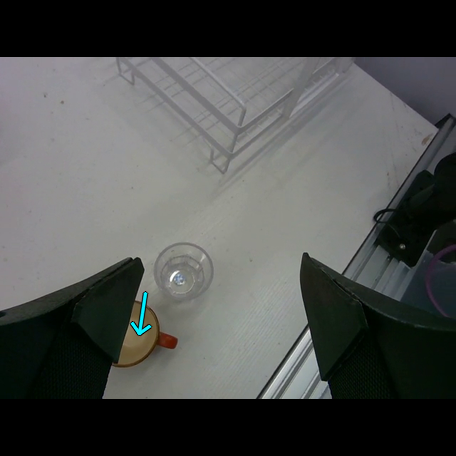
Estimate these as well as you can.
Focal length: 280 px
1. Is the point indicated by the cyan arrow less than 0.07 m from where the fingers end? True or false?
false
